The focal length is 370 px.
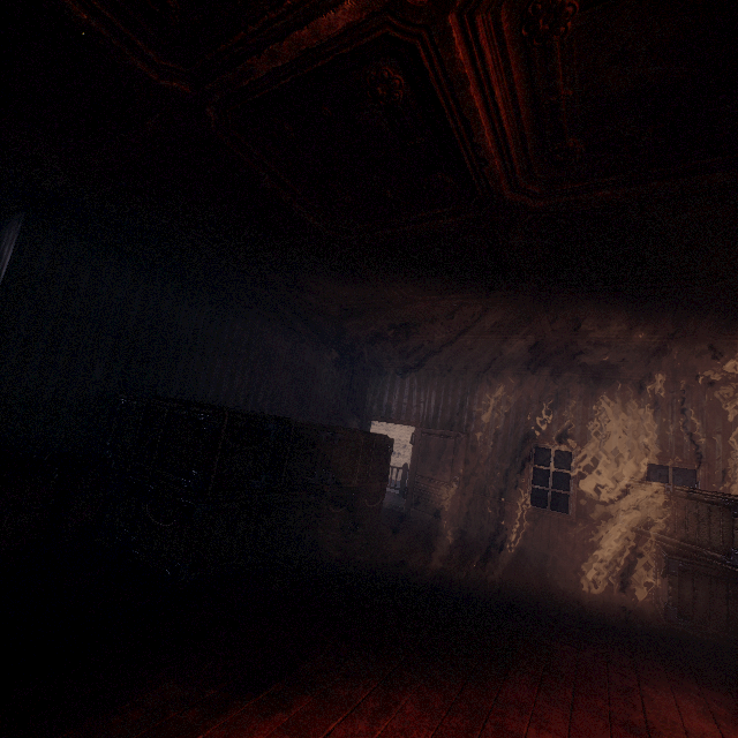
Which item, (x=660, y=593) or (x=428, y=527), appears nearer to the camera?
(x=660, y=593)

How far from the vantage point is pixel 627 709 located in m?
2.96

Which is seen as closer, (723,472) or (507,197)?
(507,197)

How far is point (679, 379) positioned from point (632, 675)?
570 centimetres

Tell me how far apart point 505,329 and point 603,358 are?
2296 mm

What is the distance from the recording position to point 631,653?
3.92 meters

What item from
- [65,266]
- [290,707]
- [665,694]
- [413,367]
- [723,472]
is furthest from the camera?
[413,367]

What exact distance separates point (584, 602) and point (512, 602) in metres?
1.24

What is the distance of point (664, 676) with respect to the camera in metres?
3.57

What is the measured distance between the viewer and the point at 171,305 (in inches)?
229

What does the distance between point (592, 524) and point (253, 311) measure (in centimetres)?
788

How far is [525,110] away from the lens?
2318 mm

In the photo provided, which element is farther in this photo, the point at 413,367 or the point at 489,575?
the point at 413,367

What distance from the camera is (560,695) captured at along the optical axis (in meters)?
3.00

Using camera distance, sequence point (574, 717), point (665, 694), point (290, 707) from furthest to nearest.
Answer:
point (665, 694)
point (574, 717)
point (290, 707)

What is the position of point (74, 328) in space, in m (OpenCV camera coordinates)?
(-3.80, -0.53, 4.76)

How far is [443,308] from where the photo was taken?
5.89m

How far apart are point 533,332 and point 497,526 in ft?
14.8

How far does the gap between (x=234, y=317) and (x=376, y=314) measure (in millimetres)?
2617

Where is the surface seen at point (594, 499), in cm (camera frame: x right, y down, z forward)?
(454, 264, 743)

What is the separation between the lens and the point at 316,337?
861 cm

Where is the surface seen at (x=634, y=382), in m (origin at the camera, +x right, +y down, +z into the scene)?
(5.43, 0.27, 7.54)

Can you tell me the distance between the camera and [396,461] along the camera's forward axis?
74.7 ft
